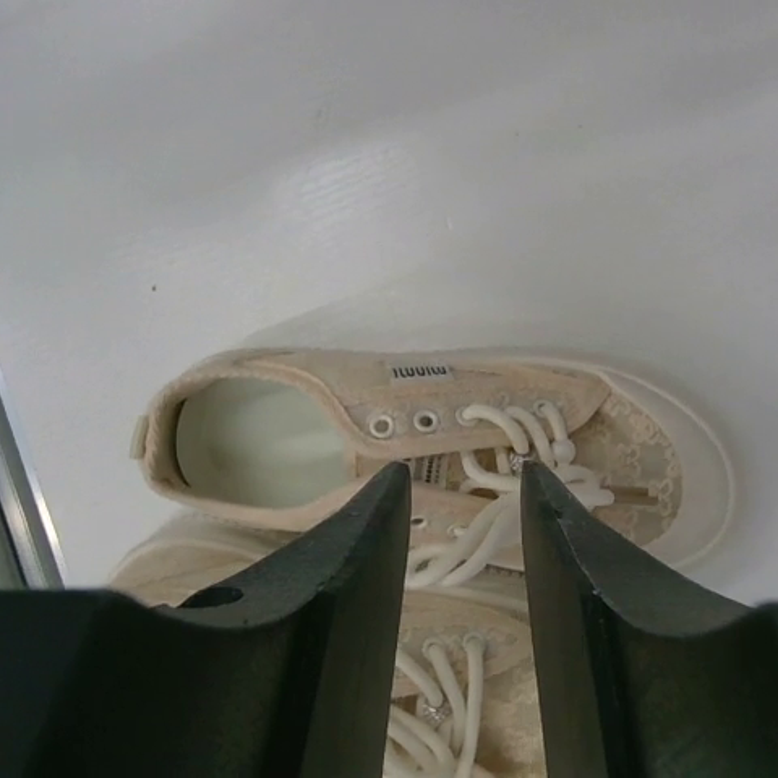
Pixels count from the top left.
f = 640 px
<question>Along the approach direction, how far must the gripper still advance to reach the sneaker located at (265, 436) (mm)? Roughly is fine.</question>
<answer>80 mm</answer>
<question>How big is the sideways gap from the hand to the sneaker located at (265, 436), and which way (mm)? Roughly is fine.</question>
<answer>Left by 87 mm</answer>
